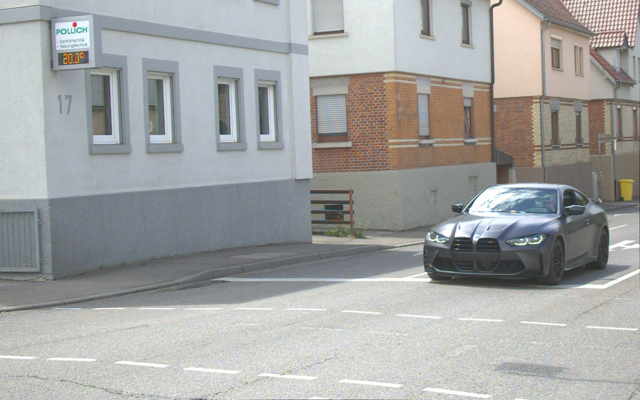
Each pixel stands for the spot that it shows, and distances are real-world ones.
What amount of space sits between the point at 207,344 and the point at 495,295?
547 cm

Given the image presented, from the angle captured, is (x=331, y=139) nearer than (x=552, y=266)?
No

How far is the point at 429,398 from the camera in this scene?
783cm

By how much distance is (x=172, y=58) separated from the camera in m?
20.7

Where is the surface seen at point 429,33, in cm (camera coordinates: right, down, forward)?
(317, -458, 3249)

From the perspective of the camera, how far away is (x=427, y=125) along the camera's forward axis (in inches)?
1277

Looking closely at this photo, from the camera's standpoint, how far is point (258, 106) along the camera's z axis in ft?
77.5

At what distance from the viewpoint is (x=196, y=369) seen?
9048mm

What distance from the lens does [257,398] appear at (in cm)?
786

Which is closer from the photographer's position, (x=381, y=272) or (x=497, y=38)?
(x=381, y=272)

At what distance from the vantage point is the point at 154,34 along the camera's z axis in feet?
66.2

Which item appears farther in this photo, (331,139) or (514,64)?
(514,64)

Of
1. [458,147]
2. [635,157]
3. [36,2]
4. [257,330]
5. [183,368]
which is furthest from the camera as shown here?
[635,157]

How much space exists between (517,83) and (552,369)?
1451 inches

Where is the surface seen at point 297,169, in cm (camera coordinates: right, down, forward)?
(-45, -57, 2513)

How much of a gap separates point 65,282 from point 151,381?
957 cm

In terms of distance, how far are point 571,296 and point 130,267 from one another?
7975mm

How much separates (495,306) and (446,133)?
20.5 meters

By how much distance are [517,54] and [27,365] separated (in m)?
37.6

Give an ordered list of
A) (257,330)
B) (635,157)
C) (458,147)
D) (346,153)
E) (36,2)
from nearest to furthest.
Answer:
1. (257,330)
2. (36,2)
3. (346,153)
4. (458,147)
5. (635,157)

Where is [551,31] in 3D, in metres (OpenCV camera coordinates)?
(9.07, -6.35, 44.36)

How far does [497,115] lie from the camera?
38.3 metres

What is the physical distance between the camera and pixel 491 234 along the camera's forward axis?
51.6ft
